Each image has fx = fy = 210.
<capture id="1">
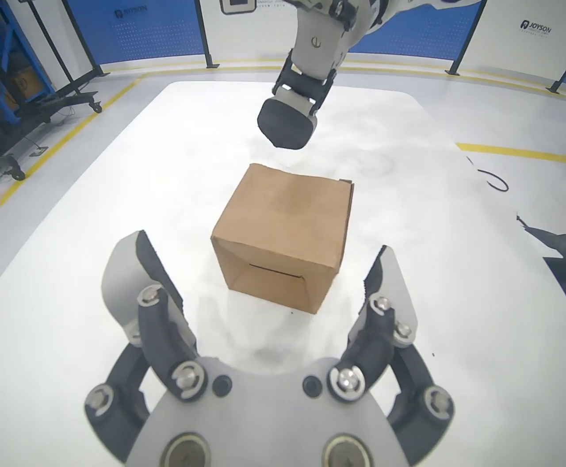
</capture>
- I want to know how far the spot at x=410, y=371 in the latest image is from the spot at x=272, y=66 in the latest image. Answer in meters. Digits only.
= 3.157
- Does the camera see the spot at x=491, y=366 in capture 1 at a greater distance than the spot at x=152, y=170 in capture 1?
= no
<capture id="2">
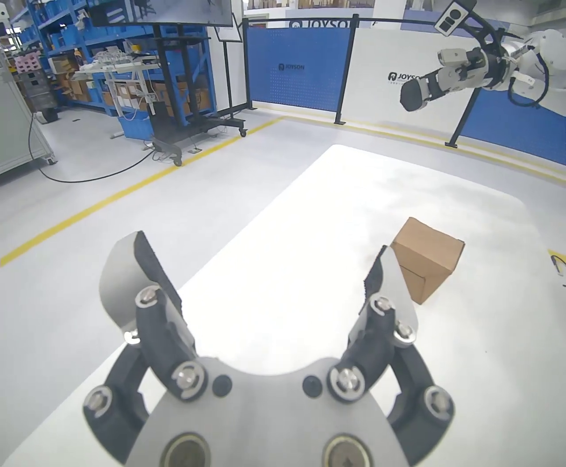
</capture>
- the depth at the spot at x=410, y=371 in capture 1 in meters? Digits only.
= 0.070
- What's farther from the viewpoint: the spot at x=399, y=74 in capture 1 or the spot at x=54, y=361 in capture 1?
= spot at x=399, y=74 in capture 1
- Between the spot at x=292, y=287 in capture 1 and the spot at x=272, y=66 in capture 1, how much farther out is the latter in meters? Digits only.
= 2.292
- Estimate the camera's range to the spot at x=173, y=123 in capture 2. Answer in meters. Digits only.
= 2.100
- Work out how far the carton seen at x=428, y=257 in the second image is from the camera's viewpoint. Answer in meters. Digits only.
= 0.275
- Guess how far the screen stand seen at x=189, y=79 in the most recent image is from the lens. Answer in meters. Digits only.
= 2.101
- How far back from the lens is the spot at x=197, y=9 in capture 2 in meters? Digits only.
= 1.695
